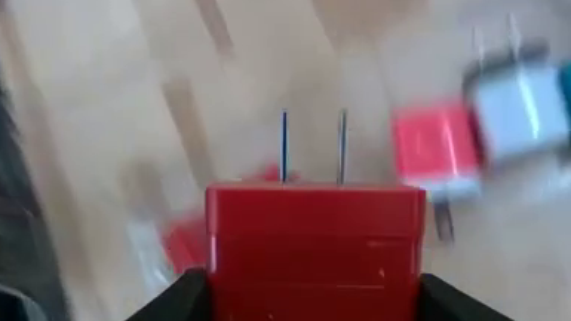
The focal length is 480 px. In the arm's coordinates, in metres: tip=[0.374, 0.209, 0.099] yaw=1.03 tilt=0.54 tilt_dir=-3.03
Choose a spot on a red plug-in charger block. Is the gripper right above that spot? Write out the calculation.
Red plug-in charger block: pixel (313, 266)
Where the gripper would land: (311, 292)
Gap right in the picture ≈ 0.004 m
Gap up in the picture ≈ 0.006 m
Picture right, in the arm's axes = (cos(yaw), sin(yaw)) = (cos(1.03), sin(1.03)) = (0.515, 0.857)
Picture up, in the arm's axes = (-sin(yaw), cos(yaw)) = (-0.857, 0.515)
Move = gap right · picture right + gap up · picture up = 0.004 · (0.515, 0.857) + 0.006 · (-0.857, 0.515) = (-0.003, 0.007) m
New position = tip + move = (0.374, 0.209) + (-0.003, 0.007) = (0.371, 0.216) m
Length of the move = √((-0.003)² + 0.007²) = 0.008 m
Lined up (within 0.02 m)? 0.008 < 0.02, so yes
